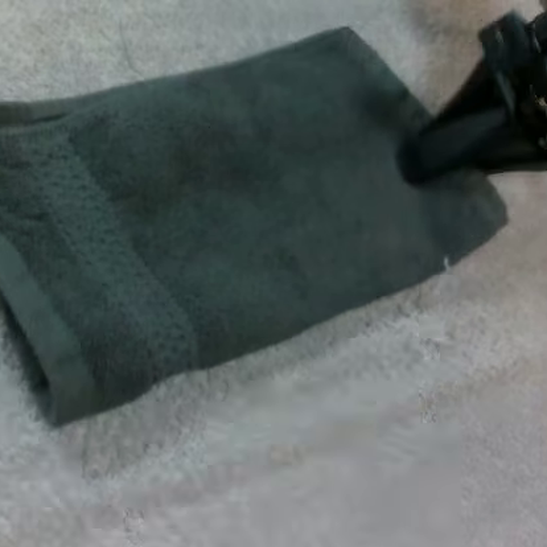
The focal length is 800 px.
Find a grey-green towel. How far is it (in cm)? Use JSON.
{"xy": [164, 225], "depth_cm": 33.5}
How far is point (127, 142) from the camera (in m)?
0.336
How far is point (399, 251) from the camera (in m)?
0.400
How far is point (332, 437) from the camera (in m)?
0.349
